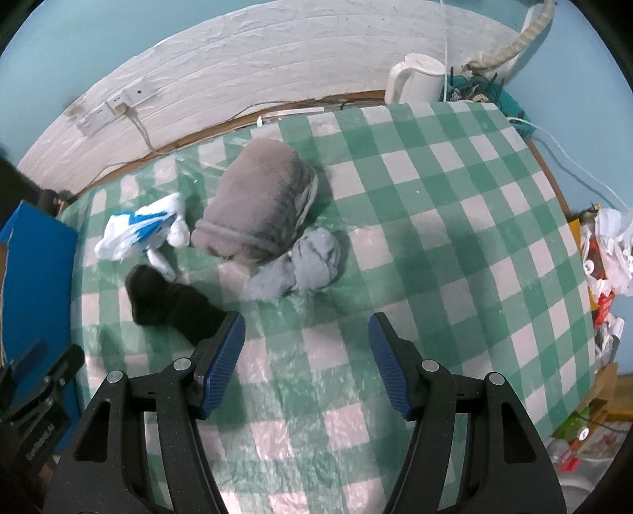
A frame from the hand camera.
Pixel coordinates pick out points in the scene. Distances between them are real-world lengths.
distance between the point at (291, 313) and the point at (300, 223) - 72 mm
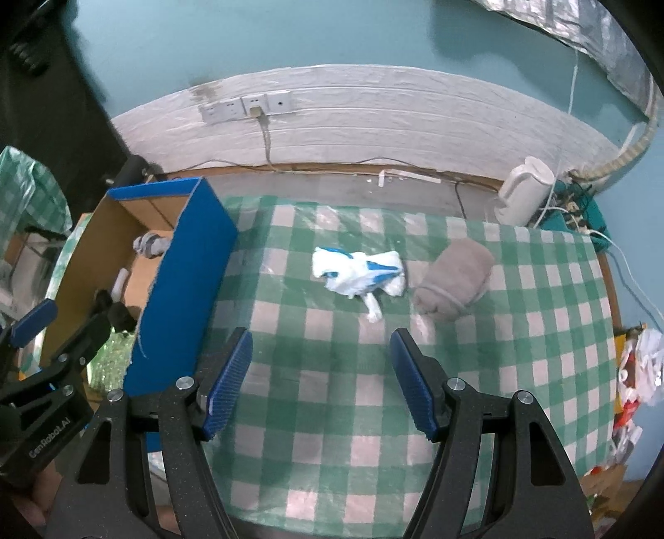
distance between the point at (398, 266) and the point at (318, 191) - 662 mm
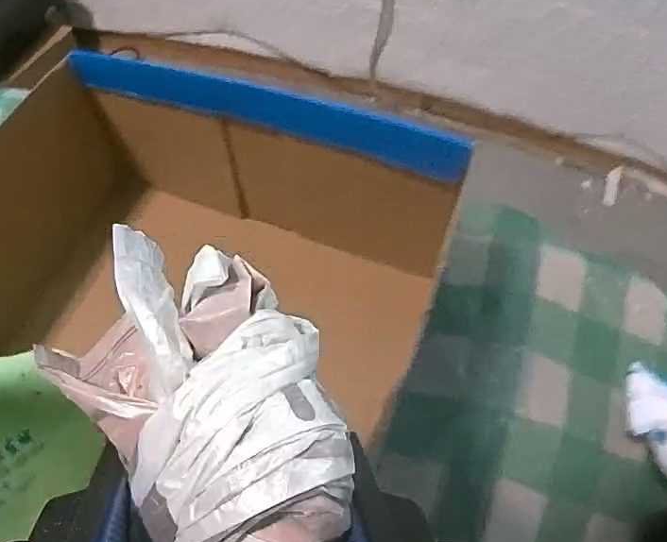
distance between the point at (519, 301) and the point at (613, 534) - 137 mm
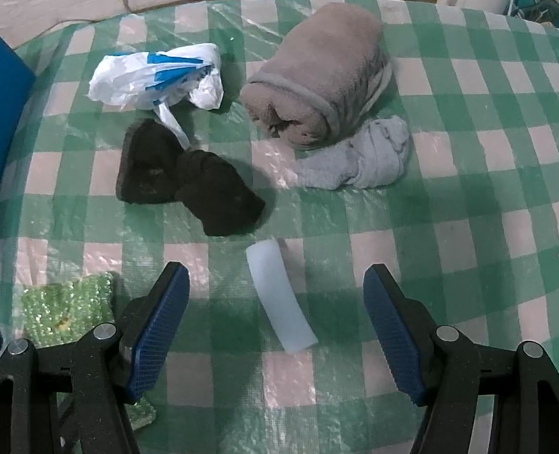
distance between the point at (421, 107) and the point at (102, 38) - 288 mm
